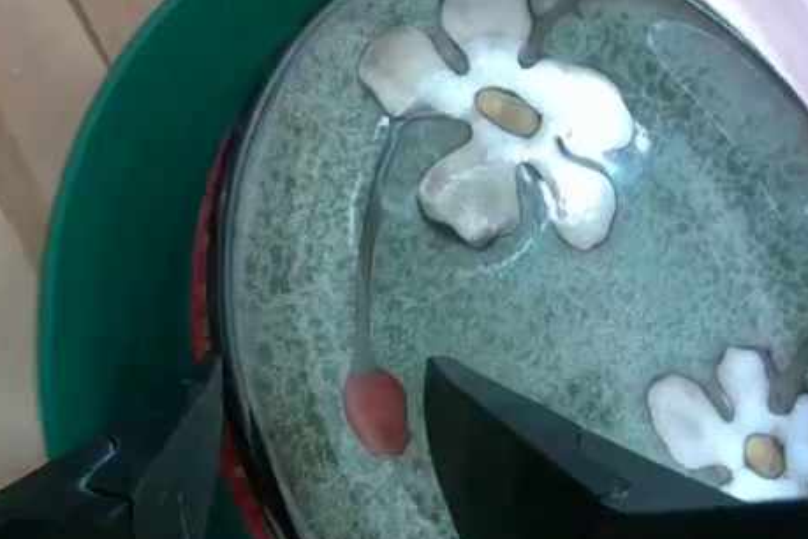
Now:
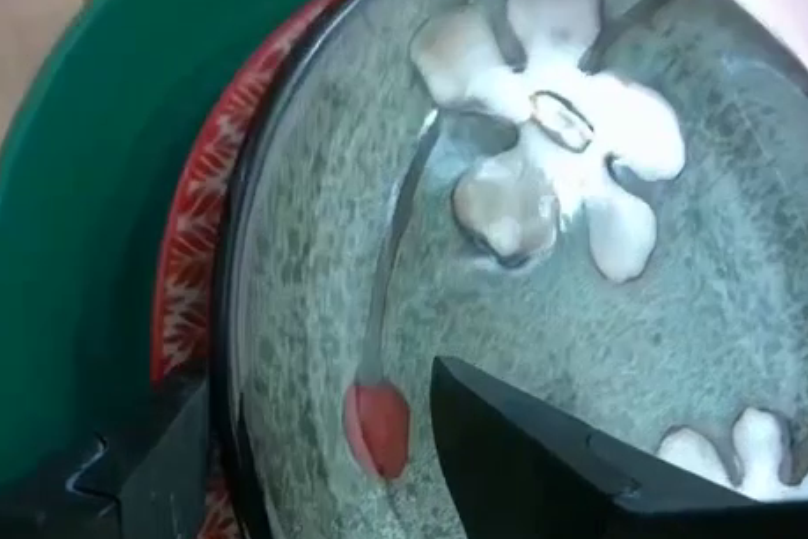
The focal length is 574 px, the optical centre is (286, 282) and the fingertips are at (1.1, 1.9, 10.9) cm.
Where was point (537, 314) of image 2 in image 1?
[512, 289]
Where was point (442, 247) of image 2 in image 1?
[414, 241]
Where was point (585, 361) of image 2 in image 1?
[564, 326]
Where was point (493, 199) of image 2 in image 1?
[455, 192]
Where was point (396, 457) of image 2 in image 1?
[399, 435]
